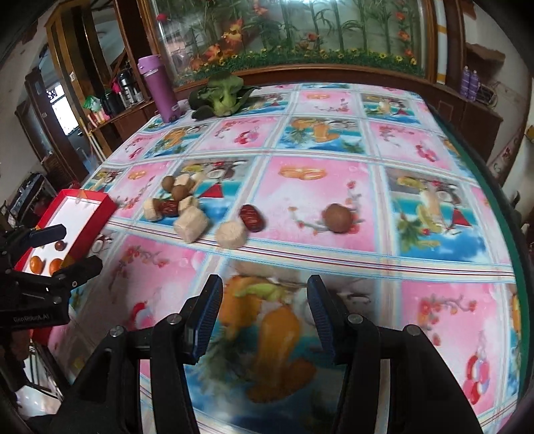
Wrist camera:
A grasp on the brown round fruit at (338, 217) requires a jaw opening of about 1 inch.
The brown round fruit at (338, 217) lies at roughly 6 inches from the camera.
